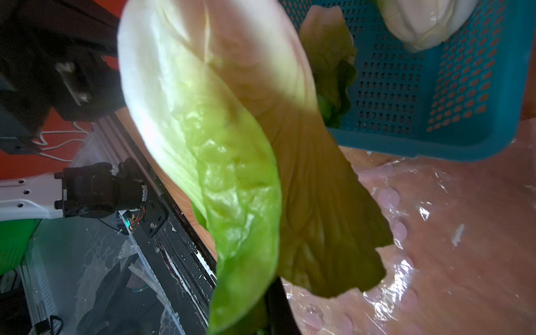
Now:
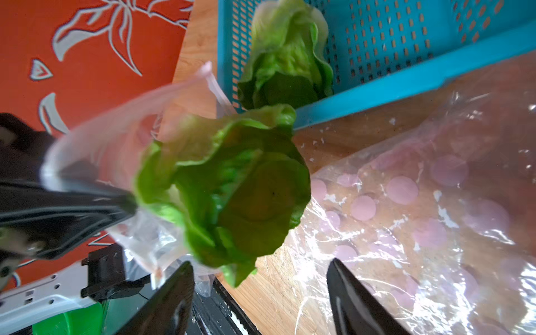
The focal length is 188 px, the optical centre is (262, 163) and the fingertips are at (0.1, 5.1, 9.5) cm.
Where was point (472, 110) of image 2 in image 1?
[414, 168]
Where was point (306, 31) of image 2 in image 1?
[343, 75]
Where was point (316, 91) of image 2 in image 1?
[332, 112]
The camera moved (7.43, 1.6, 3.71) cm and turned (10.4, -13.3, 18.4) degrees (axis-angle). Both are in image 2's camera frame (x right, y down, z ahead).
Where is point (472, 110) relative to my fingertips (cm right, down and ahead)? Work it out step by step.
Same point in image 1: (414, 168)
Lens distortion: small
With the camera's turn undone = (414, 168) rotated by (-10.4, 13.3, -18.4) degrees = (501, 138)
Shift in x = 501 - 472 = 29 px
Pixels from centre = 501 - 262 = 239 px
Depth = (focal length * move right - pixels from centre * move ahead) / shift = (188 * 7.43 - 239 * 3.71) / 29 = (1396.84 - 886.69) / 29 = 510.15 / 29 = 17.6 cm
Right of the camera ≈ 19.8 cm
Down from the camera ≈ -4.6 cm
Offset = (right, down, depth) - fingertips = (19.8, -4.6, 17.6) - (0.1, 5.1, 9.5) = (19.7, -9.7, 8.1) cm
If I closed now, would that point be between the fingertips? no
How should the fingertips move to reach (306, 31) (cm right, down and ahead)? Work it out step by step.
Same point in image 1: (343, 75)
Lens distortion: small
With the camera's turn undone = (343, 75) rotated by (-10.4, 13.3, -18.4) degrees = (362, 78)
Shift in x = 362 - 306 = 56 px
Pixels from centre = 362 - 262 = 100 px
Depth = (focal length * move right - pixels from centre * move ahead) / shift = (188 * 7.43 - 100 * 3.71) / 56 = (1396.84 - 371) / 56 = 1025.84 / 56 = 18.3 cm
Right of the camera ≈ 4.4 cm
Down from the camera ≈ -11.9 cm
Offset = (right, down, depth) - fingertips = (4.4, -11.9, 18.3) - (0.1, 5.1, 9.5) = (4.3, -17.0, 8.8) cm
If I closed now, would that point be between the fingertips? no
